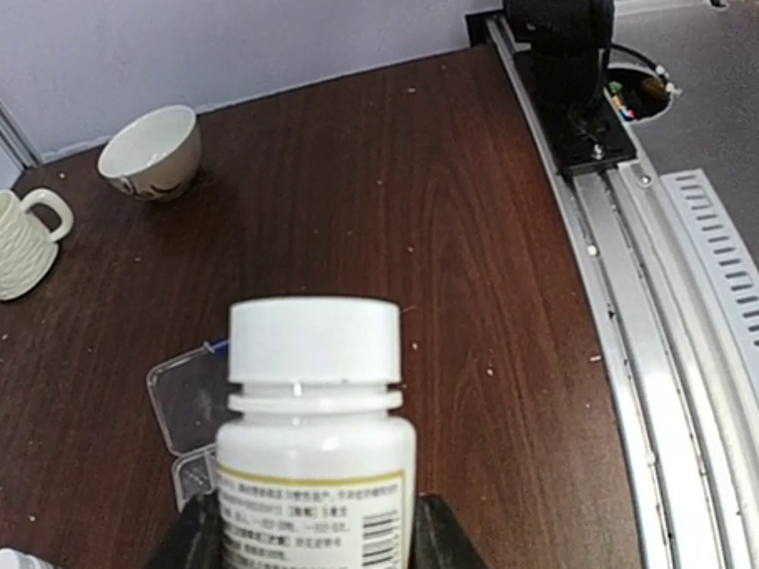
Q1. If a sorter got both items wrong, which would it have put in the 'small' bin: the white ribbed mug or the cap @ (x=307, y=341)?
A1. The white ribbed mug

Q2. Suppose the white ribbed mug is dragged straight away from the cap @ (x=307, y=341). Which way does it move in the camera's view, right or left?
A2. Left

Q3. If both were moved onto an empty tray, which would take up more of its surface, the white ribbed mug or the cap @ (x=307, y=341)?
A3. The white ribbed mug

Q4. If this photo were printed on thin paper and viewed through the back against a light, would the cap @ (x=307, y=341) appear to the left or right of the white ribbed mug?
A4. Left

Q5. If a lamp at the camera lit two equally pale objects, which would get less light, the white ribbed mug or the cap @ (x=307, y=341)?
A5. The white ribbed mug

